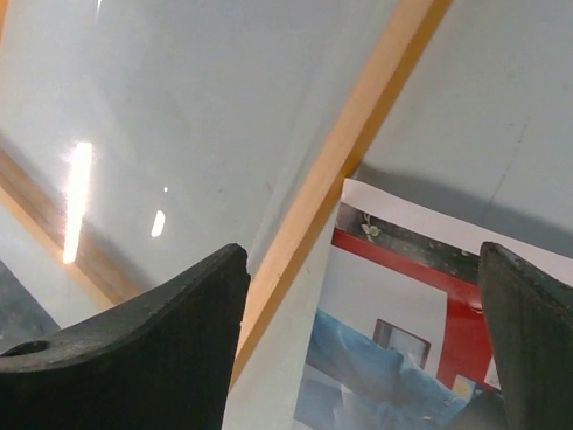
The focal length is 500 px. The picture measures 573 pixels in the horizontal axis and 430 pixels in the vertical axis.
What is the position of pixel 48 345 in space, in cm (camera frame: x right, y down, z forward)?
(-3.5, 1.9, 8.2)

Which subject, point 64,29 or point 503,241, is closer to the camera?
point 503,241

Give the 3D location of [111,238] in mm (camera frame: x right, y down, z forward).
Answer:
(-127, 17, 396)

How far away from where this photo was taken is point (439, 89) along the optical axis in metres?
0.228

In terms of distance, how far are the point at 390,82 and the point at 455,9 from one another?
4.4 centimetres

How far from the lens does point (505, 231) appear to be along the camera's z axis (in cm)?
22.2

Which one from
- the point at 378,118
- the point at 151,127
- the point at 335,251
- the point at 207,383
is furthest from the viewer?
the point at 151,127

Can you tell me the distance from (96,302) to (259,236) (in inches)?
6.83

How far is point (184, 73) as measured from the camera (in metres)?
0.318

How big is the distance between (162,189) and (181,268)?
5.5 centimetres

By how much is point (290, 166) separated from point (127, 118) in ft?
0.442

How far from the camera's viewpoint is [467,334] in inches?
9.53

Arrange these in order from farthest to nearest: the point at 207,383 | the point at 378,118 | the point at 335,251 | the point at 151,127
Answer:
the point at 151,127 → the point at 335,251 → the point at 378,118 → the point at 207,383

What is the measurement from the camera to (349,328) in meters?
0.283

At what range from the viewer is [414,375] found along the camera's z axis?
0.265 metres

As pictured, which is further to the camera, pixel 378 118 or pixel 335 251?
pixel 335 251

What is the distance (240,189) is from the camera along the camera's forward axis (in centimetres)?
31.2

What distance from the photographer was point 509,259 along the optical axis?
0.117 metres

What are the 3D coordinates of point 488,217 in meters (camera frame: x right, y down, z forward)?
(0.095, 0.002, 0.226)

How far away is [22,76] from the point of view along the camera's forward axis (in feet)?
1.367

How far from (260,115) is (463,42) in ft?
0.402

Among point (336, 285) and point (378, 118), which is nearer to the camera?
point (378, 118)

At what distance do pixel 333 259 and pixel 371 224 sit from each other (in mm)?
33
